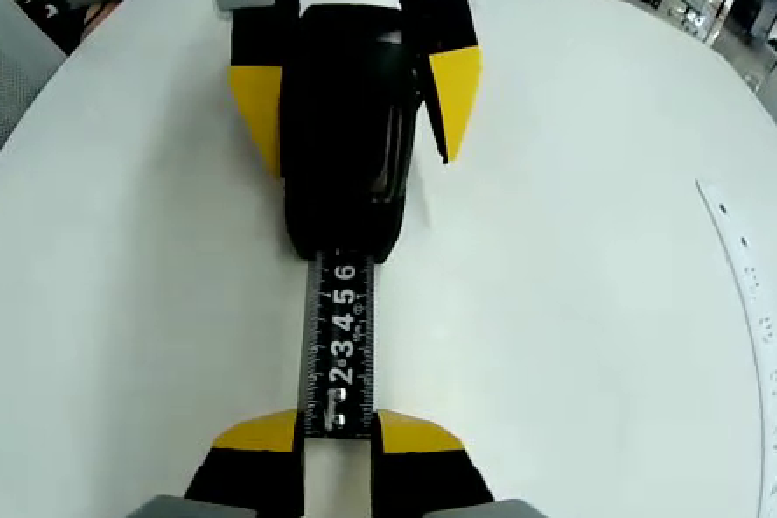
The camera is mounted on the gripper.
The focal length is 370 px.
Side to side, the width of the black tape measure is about 2.3 centimetres.
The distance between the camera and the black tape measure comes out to 13.6 centimetres.
